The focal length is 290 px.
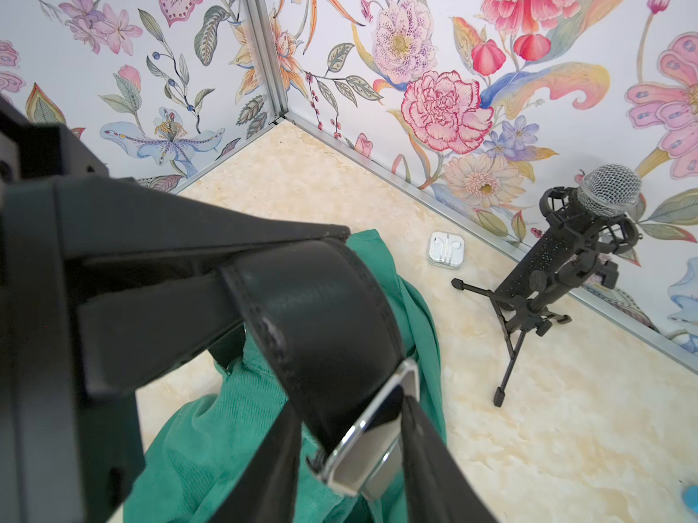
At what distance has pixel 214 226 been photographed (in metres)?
0.076

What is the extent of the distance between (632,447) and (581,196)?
0.305 meters

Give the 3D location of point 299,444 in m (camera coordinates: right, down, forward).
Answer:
(-0.015, 0.052, 0.092)

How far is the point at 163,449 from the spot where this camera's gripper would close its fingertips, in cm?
34.5

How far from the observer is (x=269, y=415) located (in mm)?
337

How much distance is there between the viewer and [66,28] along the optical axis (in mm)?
422

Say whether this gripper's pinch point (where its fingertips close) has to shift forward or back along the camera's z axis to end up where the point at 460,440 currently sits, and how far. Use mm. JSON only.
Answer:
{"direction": "forward", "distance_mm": 284}

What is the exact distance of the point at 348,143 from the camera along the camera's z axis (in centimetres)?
68.0

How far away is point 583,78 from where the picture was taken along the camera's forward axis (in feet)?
1.055

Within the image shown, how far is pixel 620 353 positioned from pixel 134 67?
888mm

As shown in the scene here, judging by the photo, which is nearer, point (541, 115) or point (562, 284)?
point (562, 284)

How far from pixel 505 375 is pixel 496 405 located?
4.1 centimetres

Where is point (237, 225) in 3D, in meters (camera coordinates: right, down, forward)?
(-0.031, -0.009, 0.080)

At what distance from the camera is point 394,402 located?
83 millimetres

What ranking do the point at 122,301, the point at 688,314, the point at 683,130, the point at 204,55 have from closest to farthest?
the point at 122,301 → the point at 683,130 → the point at 688,314 → the point at 204,55

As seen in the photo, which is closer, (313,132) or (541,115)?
(541,115)

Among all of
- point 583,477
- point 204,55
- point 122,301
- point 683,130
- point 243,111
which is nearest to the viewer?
point 122,301

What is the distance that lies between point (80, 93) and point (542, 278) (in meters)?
0.723

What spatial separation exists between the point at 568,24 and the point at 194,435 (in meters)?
0.580

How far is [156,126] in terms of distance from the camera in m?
0.585

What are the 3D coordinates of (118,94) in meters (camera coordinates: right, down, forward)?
(-0.409, -0.276, 0.509)

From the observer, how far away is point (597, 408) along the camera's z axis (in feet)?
1.286

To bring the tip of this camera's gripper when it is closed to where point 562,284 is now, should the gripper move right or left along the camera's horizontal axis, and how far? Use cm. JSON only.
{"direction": "right", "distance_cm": 22.2}

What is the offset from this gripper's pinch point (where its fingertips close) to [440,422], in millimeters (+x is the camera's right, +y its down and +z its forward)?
(113, 138, 274)

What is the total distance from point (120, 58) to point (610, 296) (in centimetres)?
88.8

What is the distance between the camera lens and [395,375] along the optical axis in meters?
0.082

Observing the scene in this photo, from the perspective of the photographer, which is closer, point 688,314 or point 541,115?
point 541,115
